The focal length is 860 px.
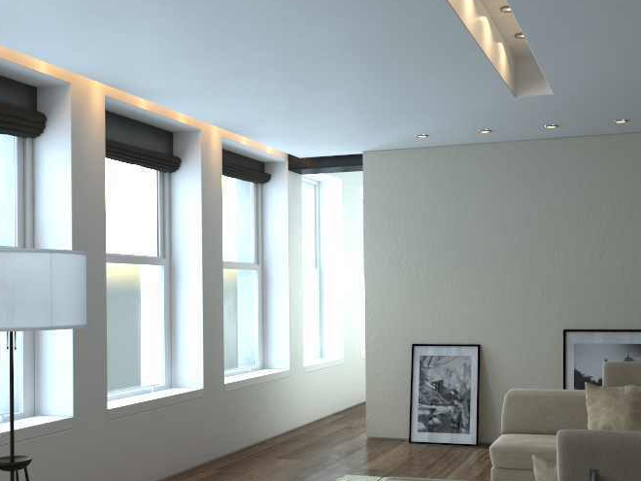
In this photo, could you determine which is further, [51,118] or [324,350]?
[324,350]

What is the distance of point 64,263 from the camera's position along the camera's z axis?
13.3ft

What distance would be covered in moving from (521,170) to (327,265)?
3.59m

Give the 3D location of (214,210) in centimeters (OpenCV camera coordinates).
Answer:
(-98, -28, 803)

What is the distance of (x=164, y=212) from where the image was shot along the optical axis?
7.89 metres

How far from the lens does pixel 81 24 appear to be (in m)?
4.83

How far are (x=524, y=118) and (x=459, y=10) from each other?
2.86 m

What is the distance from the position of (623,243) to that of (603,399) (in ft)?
7.07

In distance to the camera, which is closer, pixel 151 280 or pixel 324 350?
pixel 151 280

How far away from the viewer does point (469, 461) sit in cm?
757

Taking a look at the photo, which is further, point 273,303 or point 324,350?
point 324,350

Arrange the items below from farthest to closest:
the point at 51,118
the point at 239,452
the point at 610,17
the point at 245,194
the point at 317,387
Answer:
the point at 317,387 > the point at 245,194 > the point at 239,452 > the point at 51,118 > the point at 610,17

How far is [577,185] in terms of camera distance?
8.25 metres

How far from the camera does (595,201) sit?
8180mm

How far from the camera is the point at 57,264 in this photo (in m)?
4.00

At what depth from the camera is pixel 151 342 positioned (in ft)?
24.8

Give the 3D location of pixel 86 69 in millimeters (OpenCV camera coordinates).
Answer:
(-1527, -1116, 5763)

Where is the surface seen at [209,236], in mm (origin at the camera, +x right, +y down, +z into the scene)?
(-1013, -33, 7919)

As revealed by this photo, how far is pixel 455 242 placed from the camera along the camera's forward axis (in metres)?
8.65

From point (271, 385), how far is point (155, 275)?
207cm

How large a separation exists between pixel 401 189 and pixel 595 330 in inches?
94.3

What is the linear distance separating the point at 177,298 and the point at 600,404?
3.78m

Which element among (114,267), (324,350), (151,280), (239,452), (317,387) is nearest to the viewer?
(114,267)
